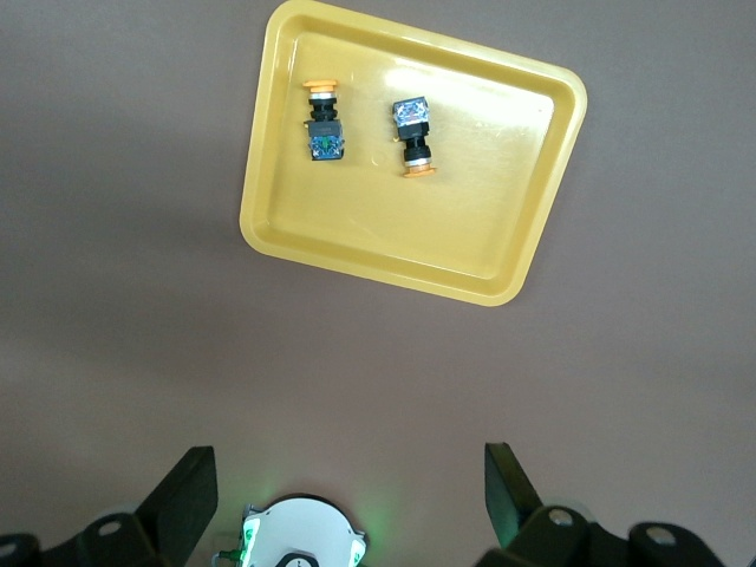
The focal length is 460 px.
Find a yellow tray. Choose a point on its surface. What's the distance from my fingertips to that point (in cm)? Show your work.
Where the fingertips would meet: at (350, 451), depth: about 16.4 cm
Yellow tray: at (453, 233), depth: about 54.0 cm
Forward = object depth - fingertip depth = 54.0 - 16.4 = 37.6 cm
Right of the fingertips: about 9.6 cm
Down from the fingertips: about -12.1 cm
Distance = sqrt(forward^2 + right^2 + down^2) = sqrt(37.6^2 + 9.6^2 + (-12.1)^2) = 40.6 cm
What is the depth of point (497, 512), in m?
0.133
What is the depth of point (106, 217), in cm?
54.3
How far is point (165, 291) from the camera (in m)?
0.572
